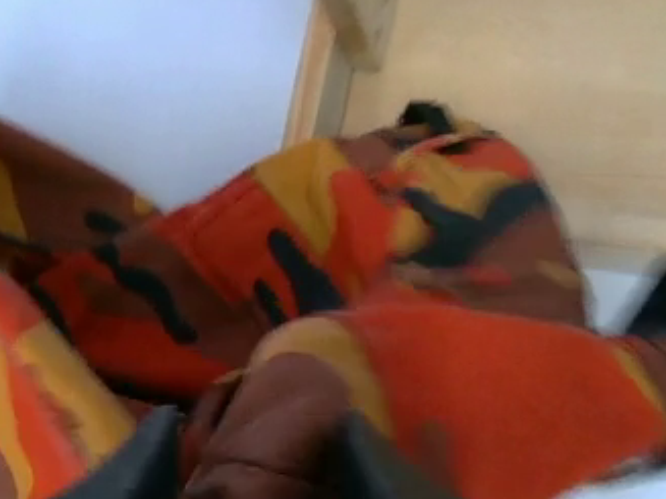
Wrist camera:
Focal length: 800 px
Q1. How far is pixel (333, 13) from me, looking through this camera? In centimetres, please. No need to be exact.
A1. I'd estimate 42 centimetres.

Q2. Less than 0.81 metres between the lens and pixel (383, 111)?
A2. Yes.

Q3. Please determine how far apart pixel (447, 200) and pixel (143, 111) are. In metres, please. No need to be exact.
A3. Approximately 0.26 metres.

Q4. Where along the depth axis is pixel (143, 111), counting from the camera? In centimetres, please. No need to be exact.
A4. I'd estimate 50 centimetres.

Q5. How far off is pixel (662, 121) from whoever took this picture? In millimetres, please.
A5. Maybe 423 millimetres.

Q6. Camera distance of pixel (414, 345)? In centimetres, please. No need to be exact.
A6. Close to 16 centimetres.

